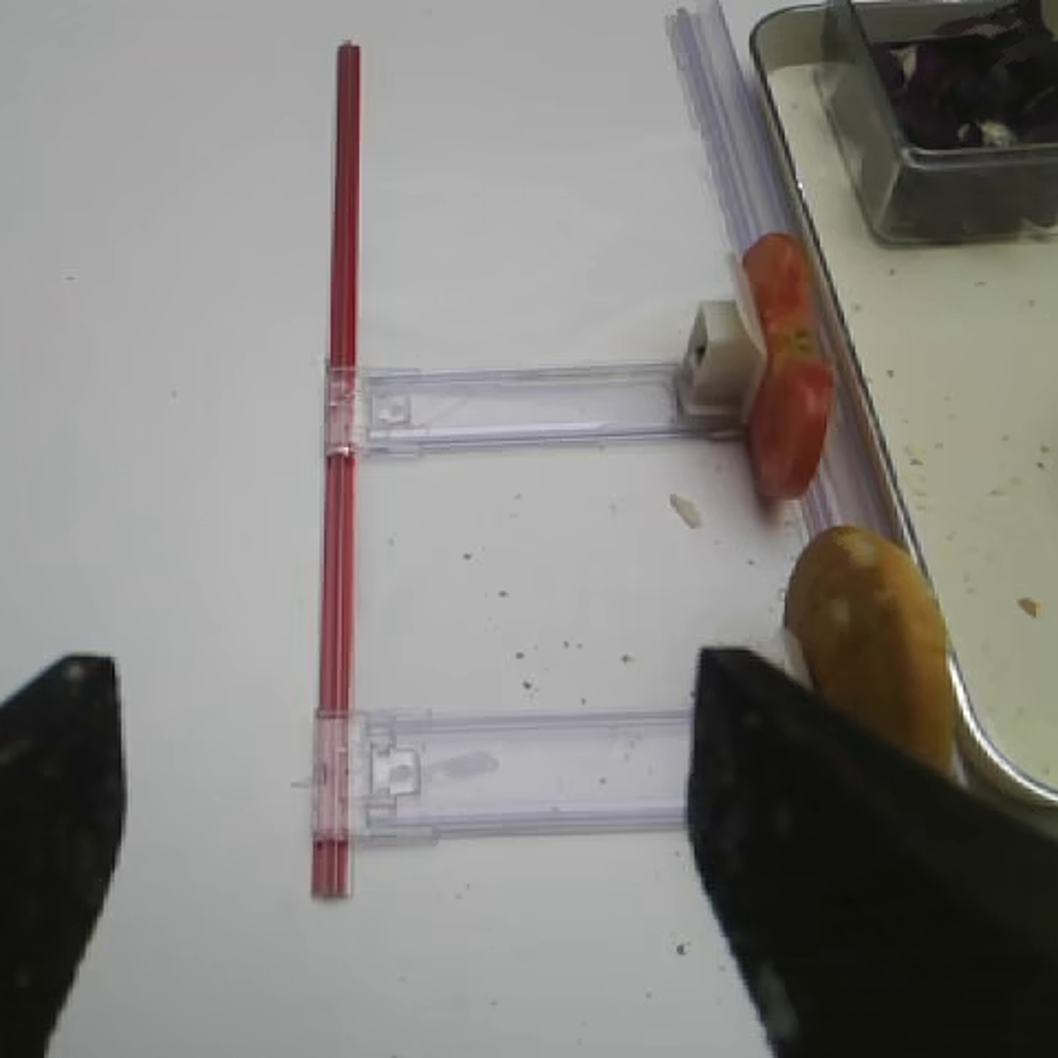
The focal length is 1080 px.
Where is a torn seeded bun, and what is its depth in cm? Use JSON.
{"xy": [860, 607], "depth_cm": 27.9}
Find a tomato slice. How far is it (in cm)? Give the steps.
Pixel: (796, 395)
Endpoints: (777, 500), (797, 362)
Span in the image = sqrt((797 - 777)^2 + (500 - 362)^2) = 139 px
Actual span: about 4.7 cm
Distance from the camera = focal length * actual span / span in the image = 1080 * 4.7 / 139 = 36.5 cm
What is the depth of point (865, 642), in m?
0.275
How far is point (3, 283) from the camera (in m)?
0.445
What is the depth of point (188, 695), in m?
0.344
